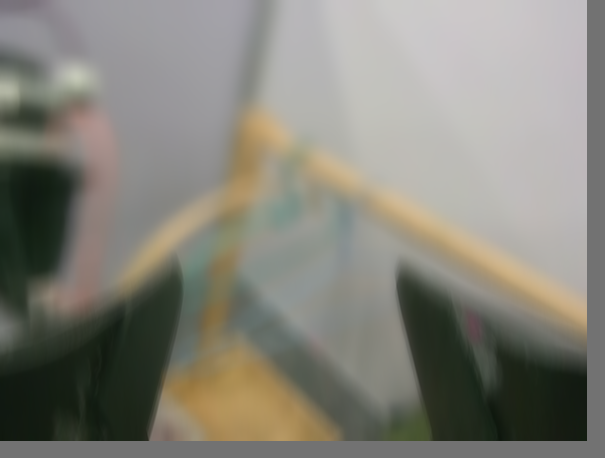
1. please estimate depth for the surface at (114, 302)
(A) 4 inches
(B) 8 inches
A
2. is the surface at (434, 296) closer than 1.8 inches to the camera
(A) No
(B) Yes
A
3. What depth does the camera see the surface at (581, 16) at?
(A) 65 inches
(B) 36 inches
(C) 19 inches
C
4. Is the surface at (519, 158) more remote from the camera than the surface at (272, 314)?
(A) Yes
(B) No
B
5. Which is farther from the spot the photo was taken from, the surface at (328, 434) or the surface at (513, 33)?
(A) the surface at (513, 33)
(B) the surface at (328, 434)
B
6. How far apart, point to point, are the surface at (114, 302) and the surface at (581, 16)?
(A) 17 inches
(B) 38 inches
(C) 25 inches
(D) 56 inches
C
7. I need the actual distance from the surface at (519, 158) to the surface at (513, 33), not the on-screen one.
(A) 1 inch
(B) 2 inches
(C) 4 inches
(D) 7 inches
D
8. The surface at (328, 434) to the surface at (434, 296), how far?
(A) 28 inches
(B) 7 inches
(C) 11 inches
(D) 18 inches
A
